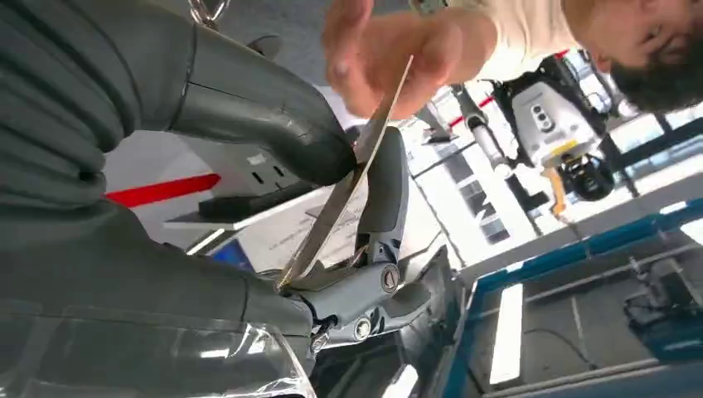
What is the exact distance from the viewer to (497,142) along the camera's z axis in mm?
1853

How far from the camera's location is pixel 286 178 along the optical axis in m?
1.186

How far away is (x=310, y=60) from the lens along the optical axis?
2836 mm
